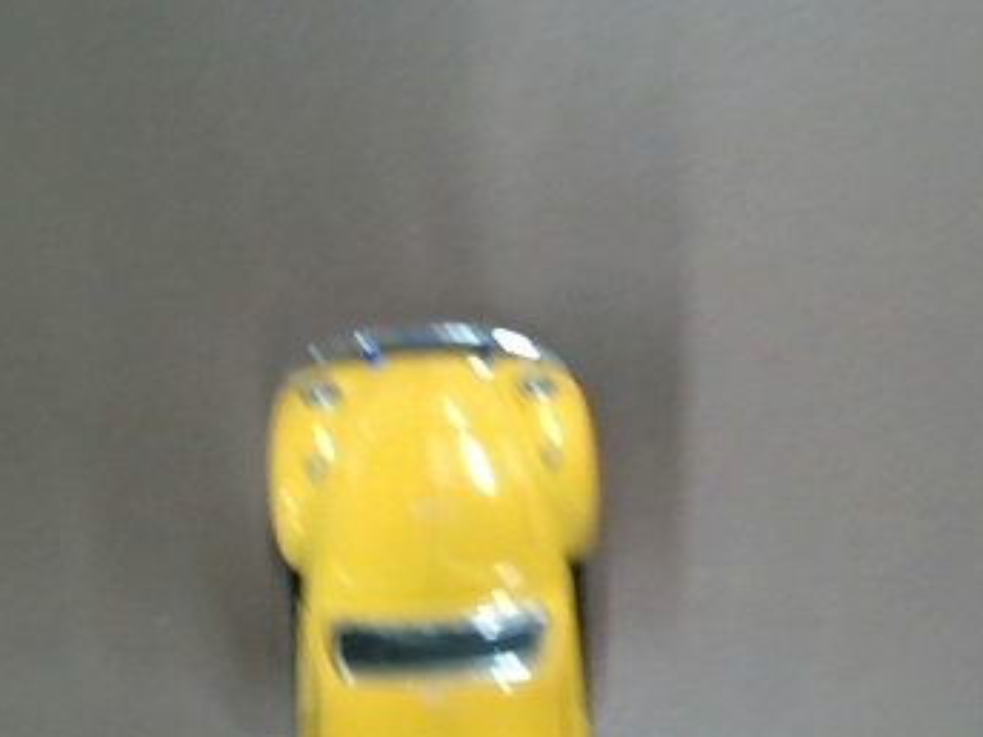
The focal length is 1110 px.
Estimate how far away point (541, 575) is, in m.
0.14
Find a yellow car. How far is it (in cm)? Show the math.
Location: (430, 447)
Edge pixels: (298, 687), (583, 683)
Span in pixels = √((583 - 298)² + (687 - 683)²) = 285 px
Actual span ≈ 3.7 cm
Depth = focal length × actual span / span in pixels = 1110 × 3.7 / 285 = 14.4 cm
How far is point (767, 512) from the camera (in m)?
0.18
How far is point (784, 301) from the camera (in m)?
0.17
